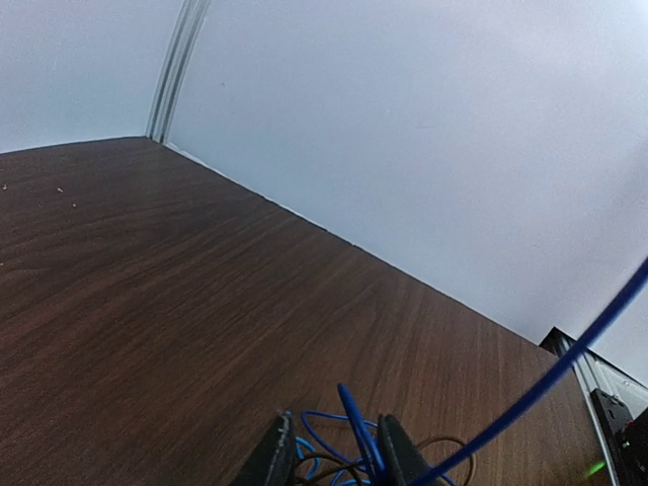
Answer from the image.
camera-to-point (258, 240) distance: 32.4 centimetres
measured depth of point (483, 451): 18.8 centimetres
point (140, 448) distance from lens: 11.7 centimetres
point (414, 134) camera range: 39.8 centimetres
